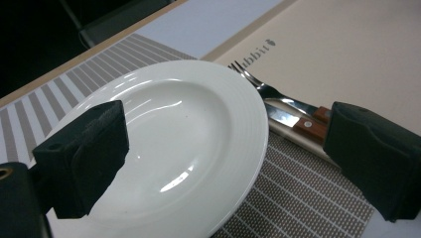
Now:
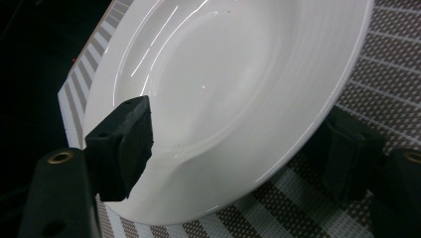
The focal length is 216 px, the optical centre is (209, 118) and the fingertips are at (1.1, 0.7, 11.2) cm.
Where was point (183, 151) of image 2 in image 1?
[129, 218]
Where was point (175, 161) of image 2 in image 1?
[119, 226]
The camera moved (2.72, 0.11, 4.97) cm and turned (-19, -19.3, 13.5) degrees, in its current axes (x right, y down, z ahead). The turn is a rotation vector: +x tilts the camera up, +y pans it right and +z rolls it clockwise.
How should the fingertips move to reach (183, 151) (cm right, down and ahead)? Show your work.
In image 1: (129, 218)
Lens distortion: small
With the camera's turn undone = (129, 218) rotated by (19, 19.3, -13.5) degrees = (223, 143)
Disparity in x = 223 - 183 = 40 px
Pixels from centre = 223 - 209 = 14 px
Depth = (focal length * move right - pixels from centre * move ahead) / disparity = (216 * 2.72 - 14 * 4.97) / 40 = (587.52 - 69.58) / 40 = 517.94 / 40 = 12.9 cm
Right of the camera = (x - centre x) * depth / focal length = (183 - 209) * 12.9 / 216 = -1.6 cm
Down from the camera = (y - centre y) * depth / focal length = (151 - 118) * 12.9 / 216 = 2.0 cm
Offset = (right, down, depth) - fingertips = (-1.6, 2.0, 12.9) - (1.1, 0.7, 11.2) = (-2.7, 1.3, 1.7) cm
Between the fingers? maybe
